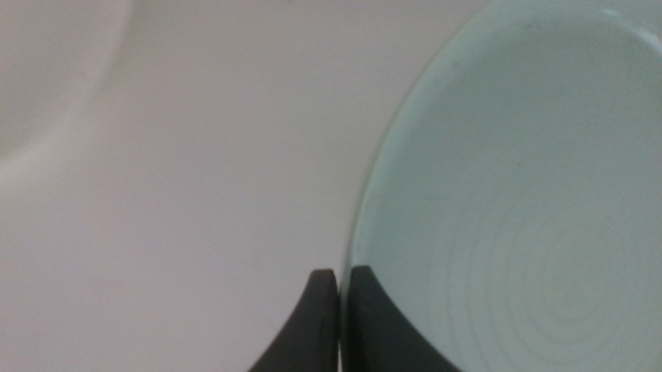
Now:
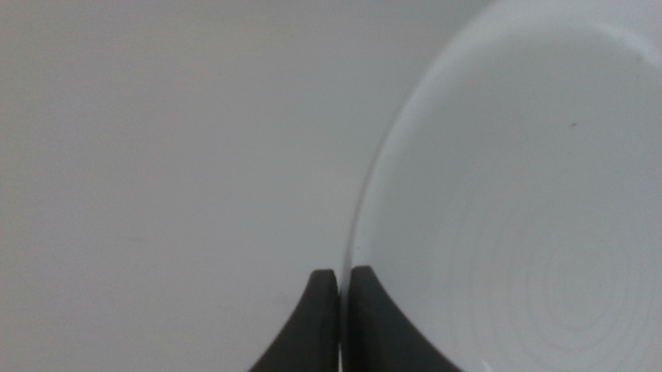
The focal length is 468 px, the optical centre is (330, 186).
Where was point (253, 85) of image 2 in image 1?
[238, 58]
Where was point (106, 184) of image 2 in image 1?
[38, 208]
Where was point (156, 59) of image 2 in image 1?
[99, 30]
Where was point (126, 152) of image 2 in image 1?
[63, 163]
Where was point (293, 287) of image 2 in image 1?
hidden
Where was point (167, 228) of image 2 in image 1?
[123, 265]
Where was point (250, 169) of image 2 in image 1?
[236, 178]
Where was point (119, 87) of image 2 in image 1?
[49, 74]
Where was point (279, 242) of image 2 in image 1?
[278, 276]
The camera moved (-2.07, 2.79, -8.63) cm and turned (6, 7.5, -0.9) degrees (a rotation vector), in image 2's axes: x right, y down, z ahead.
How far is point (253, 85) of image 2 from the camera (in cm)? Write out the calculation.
In image 1: (238, 58)
Lens distortion: small
Corrected for the turn = (238, 58) rotated by (-6, -7.5, 0.9) degrees = (177, 104)
Disparity in x = 177 - 253 = -76 px
Pixels from centre = 177 - 330 = -153 px
Depth = (focal length * move right - pixels from centre * move ahead) / disparity = (468 * (-2.07) - (-153) * (-8.63)) / (-76) = (-968.76 - 1320.39) / (-76) = -2289.15 / (-76) = 30.1 cm
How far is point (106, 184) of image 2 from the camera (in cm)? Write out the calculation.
In image 1: (38, 208)
Lens distortion: small
Corrected for the turn = (38, 208) rotated by (-6, -7.5, 0.9) degrees = (-60, 257)
Disparity in x = -60 - 106 = -166 px
Pixels from centre = -60 - 330 = -390 px
Depth = (focal length * move right - pixels from centre * move ahead) / disparity = (468 * (-2.07) - (-390) * (-8.63)) / (-166) = (-968.76 - 3365.7) / (-166) = -4334.46 / (-166) = 26.1 cm
